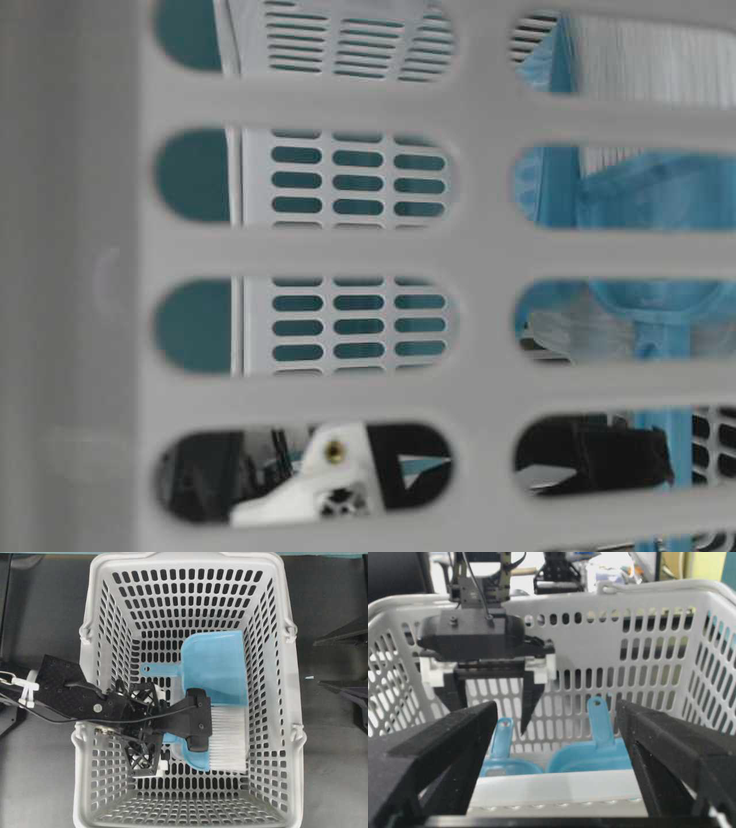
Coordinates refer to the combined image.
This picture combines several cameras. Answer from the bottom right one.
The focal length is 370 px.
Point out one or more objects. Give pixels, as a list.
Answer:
- brush handle (501, 733)

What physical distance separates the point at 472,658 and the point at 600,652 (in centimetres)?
17.1

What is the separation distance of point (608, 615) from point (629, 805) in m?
0.237

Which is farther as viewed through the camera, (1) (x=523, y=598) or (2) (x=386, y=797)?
(1) (x=523, y=598)

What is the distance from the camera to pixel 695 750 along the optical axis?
0.090 meters

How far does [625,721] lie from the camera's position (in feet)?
0.472

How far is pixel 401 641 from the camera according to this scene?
1.356 ft

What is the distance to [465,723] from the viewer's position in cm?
11.8

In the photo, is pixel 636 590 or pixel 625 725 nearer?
pixel 625 725

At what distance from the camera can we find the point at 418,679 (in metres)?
0.448

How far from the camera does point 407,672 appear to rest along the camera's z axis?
0.431 metres

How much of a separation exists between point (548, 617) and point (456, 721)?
0.981 feet

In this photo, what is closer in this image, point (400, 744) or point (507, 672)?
point (400, 744)

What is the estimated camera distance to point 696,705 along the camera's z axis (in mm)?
430

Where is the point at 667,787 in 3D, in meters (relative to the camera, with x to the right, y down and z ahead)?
(0.038, 0.030, 0.121)

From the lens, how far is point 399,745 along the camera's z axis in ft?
0.307

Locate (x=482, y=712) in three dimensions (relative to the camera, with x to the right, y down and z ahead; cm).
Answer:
(-2.4, 0.6, 13.5)

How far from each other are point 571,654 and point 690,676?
14.5 centimetres
